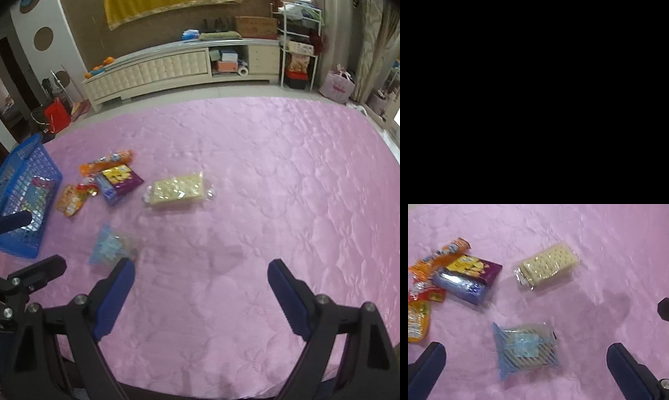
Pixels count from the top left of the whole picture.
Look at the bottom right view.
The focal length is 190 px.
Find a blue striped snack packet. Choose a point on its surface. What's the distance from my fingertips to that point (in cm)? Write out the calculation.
Where the fingertips would meet: at (524, 336), depth ≈ 13.1 cm
Blue striped snack packet: at (522, 346), depth ≈ 21.0 cm
Forward = object depth - fingertip depth = 21.0 - 13.1 = 7.9 cm
Right of the fingertips ≈ -0.3 cm
Down from the fingertips ≈ 3.3 cm
Total distance = √(forward² + right² + down²) = √(7.9² + (-0.3)² + 3.3²) = 8.6 cm
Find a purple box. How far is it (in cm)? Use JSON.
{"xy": [471, 275], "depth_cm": 25.2}
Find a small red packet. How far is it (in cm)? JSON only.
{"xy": [426, 293], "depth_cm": 25.1}
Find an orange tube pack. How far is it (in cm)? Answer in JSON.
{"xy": [443, 258], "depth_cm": 26.0}
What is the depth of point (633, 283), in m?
0.286
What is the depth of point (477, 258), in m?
0.288
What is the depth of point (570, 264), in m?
0.284
